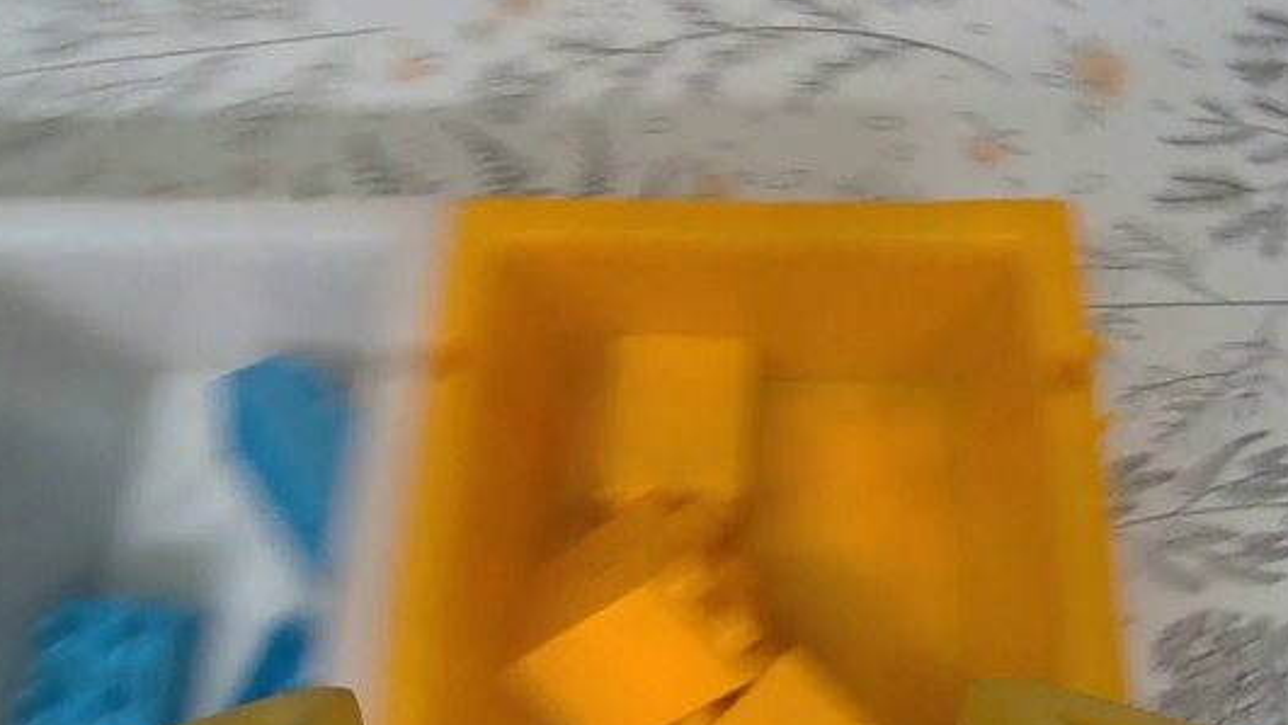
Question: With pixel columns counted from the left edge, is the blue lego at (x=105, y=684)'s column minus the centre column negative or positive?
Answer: Negative.

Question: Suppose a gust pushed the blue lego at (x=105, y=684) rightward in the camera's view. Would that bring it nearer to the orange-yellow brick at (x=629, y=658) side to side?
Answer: Yes.

